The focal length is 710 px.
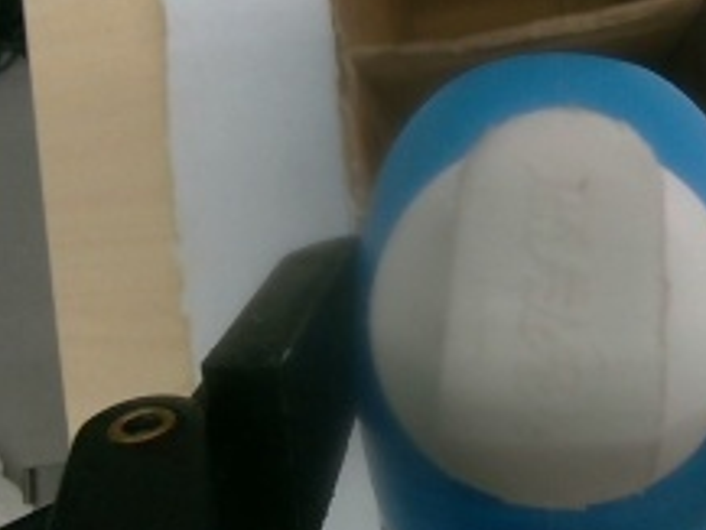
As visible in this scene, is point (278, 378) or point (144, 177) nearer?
point (278, 378)

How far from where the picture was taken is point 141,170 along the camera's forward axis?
1.294ft

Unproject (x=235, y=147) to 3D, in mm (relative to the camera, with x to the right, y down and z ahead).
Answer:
(-56, -59, 370)

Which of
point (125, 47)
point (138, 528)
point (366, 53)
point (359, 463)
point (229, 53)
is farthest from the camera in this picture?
point (125, 47)

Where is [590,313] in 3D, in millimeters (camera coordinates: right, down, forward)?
(25, 5, 72)

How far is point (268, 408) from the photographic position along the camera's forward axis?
2.94 inches

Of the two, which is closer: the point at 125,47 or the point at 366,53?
the point at 366,53

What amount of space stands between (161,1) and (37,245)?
827 millimetres

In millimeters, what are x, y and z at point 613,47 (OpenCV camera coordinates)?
(71, -60, 185)

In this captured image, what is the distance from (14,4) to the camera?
1.116 metres

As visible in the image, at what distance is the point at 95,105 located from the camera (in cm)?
40.3

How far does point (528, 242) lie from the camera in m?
0.074

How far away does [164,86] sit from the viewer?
1.281 feet

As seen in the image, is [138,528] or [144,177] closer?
[138,528]

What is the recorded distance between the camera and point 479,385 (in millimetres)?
74

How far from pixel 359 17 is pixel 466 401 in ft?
0.519

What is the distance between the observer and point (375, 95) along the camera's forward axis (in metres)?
0.195

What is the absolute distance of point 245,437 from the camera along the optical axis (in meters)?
0.076

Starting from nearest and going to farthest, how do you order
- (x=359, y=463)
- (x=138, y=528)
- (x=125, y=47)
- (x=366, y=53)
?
(x=138, y=528)
(x=366, y=53)
(x=359, y=463)
(x=125, y=47)

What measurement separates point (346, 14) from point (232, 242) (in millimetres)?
196

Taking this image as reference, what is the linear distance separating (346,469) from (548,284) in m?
0.294

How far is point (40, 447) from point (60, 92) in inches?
33.91
